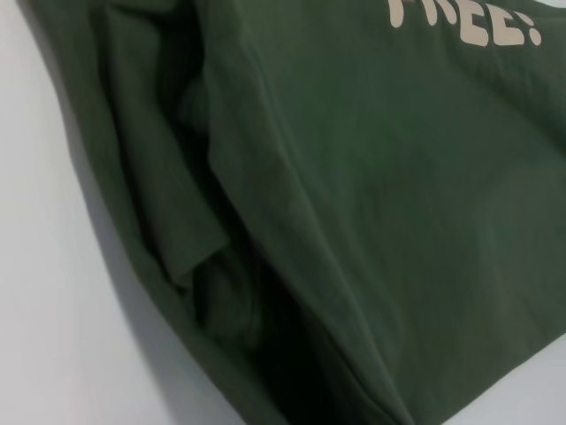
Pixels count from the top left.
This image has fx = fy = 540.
depth of the shirt seen at (355,222)
[cm]
Answer:
26.1cm
Which one is closer to the lens, the lettering seen at (465,22) or pixel (267,69), in this image?
Answer:
Pixel (267,69)
Is pixel (106,239) further away from the camera than pixel (543,179)?
Answer:
No
What is the distance between the camera and pixel (526,250)? [cm]
Answer:
35.7cm
how far away is pixel (106,239) from the lettering seen at (465,22)
[cm]
Answer:
27.3cm
How far does pixel (462,186) lie from the point of view of this shot? [cm]
Answer:
32.4cm
Measure how far the shirt seen at (355,222) and pixel (267,69) are from each other. [cm]
Answer:
8.6cm
